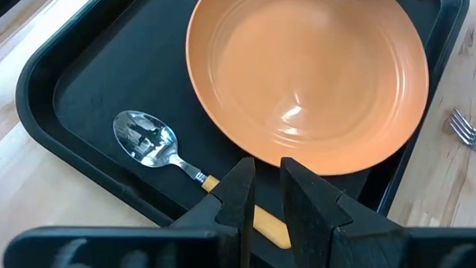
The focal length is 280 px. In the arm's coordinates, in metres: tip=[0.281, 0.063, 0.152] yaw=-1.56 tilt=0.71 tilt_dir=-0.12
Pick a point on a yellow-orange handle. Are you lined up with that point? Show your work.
Yellow-orange handle: pixel (269, 225)
Spot straight below the gripper: (237, 203)
Gap right in the image ≈ 0.028 m
Gap up in the image ≈ -0.019 m
Image right, in the arm's axes = (cos(yaw), sin(yaw)) = (cos(-1.56), sin(-1.56)) = (0.011, -1.000)
Image up, in the arm's axes = (-sin(yaw), cos(yaw)) = (1.000, 0.011)
Move = gap right × image right + gap up × image up = 0.028 × (0.011, -1.000) + (-0.019) × (1.000, 0.011) = (-0.019, -0.028) m
Goal = tip + move = (0.281, 0.063) + (-0.019, -0.028) = (0.262, 0.035) m
Distance to move = √((-0.019)² + (-0.028)²) = 0.034 m
Lined up (within 0.02 m)? 0.034 ≥ 0.02, so no
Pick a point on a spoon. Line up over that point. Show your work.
Spoon: pixel (148, 140)
Spot straight below the gripper: (237, 203)
Gap right in the image ≈ -0.083 m
Gap up in the image ≈ 0.053 m
Image right, in the arm's axes = (cos(yaw), sin(yaw)) = (cos(-1.56), sin(-1.56)) = (0.011, -1.000)
Image up, in the arm's axes = (-sin(yaw), cos(yaw)) = (1.000, 0.011)
Move = gap right × image right + gap up × image up = -0.083 × (0.011, -1.000) + 0.053 × (1.000, 0.011) = (0.052, 0.084) m
Goal = tip + move = (0.281, 0.063) + (0.052, 0.084) = (0.333, 0.147) m
Distance to move = √(0.052² + 0.084²) = 0.099 m
Already lined up (within 0.02 m)? 0.099 ≥ 0.02, so no
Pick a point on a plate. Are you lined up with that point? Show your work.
Plate: pixel (307, 62)
Spot straight below the gripper: (237, 203)
Gap right in the image ≈ 0.075 m
Gap up in the image ≈ 0.148 m
Image right, in the arm's axes = (cos(yaw), sin(yaw)) = (cos(-1.56), sin(-1.56)) = (0.011, -1.000)
Image up, in the arm's axes = (-sin(yaw), cos(yaw)) = (1.000, 0.011)
Move = gap right × image right + gap up × image up = 0.075 × (0.011, -1.000) + 0.148 × (1.000, 0.011) = (0.149, -0.073) m
Goal = tip + move = (0.281, 0.063) + (0.149, -0.073) = (0.430, -0.010) m
Distance to move = √(0.149² + (-0.073)²) = 0.166 m
Lined up (within 0.02 m)? 0.166 ≥ 0.02, so no
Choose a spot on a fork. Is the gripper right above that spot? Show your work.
Fork: pixel (473, 138)
Spot straight below the gripper: (237, 203)
Gap right in the image ≈ 0.268 m
Gap up in the image ≈ 0.071 m
Image right, in the arm's axes = (cos(yaw), sin(yaw)) = (cos(-1.56), sin(-1.56)) = (0.011, -1.000)
Image up, in the arm's axes = (-sin(yaw), cos(yaw)) = (1.000, 0.011)
Move = gap right × image right + gap up × image up = 0.268 × (0.011, -1.000) + 0.071 × (1.000, 0.011) = (0.074, -0.267) m
Goal = tip + move = (0.281, 0.063) + (0.074, -0.267) = (0.355, -0.204) m
Distance to move = √(0.074² + (-0.267)²) = 0.277 m
Lined up (within 0.02 m)? 0.277 ≥ 0.02, so no
